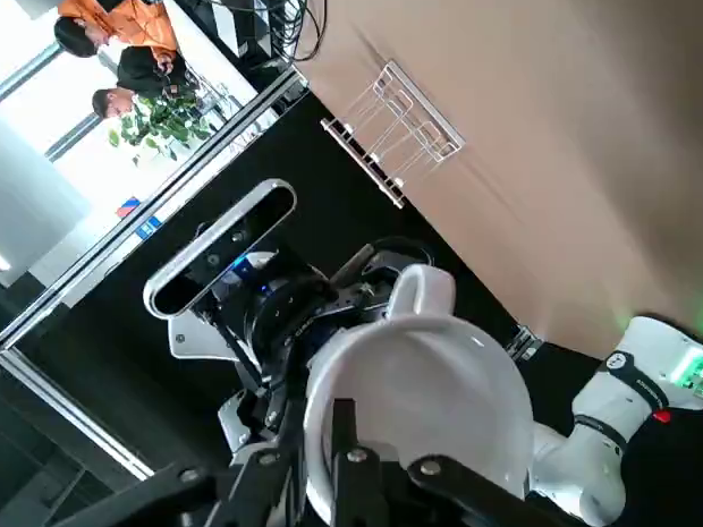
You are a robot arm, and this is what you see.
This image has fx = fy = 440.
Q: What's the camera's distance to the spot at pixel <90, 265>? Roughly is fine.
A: about 131 centimetres
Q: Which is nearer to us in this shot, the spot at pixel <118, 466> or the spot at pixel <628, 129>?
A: the spot at pixel <628, 129>
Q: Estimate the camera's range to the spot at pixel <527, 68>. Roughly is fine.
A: about 63 centimetres
